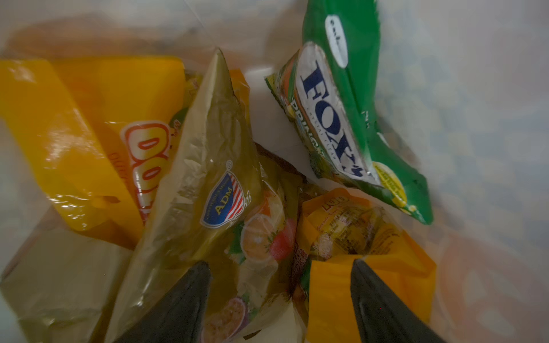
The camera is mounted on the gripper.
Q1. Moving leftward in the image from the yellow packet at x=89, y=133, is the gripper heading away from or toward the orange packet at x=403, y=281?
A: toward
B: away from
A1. B

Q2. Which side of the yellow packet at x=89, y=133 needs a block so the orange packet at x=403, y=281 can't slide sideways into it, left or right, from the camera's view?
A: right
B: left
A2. A

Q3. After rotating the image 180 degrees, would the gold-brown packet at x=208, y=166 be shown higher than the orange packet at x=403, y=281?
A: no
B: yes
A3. A

